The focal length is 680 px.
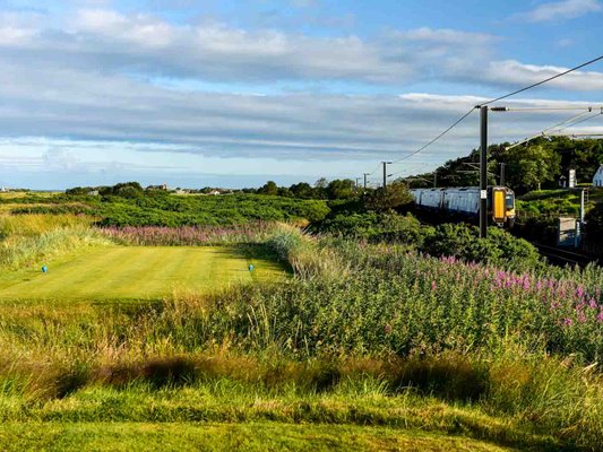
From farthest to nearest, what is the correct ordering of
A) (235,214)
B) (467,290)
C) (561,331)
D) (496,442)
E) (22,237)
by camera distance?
(235,214)
(22,237)
(467,290)
(561,331)
(496,442)

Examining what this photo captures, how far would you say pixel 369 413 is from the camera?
21.3 feet

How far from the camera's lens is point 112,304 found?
1120 centimetres

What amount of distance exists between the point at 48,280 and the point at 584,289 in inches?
397

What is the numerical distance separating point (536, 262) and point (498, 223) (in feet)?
87.8

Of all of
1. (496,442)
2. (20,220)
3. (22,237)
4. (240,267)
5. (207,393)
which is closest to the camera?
(496,442)

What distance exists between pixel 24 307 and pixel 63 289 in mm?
1731

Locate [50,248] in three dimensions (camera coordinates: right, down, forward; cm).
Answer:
(-696, 61, 1913)

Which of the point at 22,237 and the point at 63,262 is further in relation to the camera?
the point at 22,237

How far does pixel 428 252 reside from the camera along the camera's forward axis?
18241mm

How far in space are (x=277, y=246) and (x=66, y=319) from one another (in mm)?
9791

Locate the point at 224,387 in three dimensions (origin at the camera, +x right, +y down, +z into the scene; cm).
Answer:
(-81, 169, 721)

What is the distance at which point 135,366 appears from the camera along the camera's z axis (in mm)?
7790

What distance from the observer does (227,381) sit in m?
7.32

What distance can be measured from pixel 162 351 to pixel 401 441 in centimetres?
387

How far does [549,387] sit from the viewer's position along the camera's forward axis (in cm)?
703

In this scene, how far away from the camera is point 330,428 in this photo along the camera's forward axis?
608cm

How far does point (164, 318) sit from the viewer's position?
1020 centimetres

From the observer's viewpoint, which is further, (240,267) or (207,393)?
(240,267)

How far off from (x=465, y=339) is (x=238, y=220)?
26.3 meters

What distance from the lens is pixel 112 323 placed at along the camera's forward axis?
10.3m

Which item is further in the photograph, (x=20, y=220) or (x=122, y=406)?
(x=20, y=220)

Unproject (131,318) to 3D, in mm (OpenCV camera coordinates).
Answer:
(-2646, 1439, 10741)
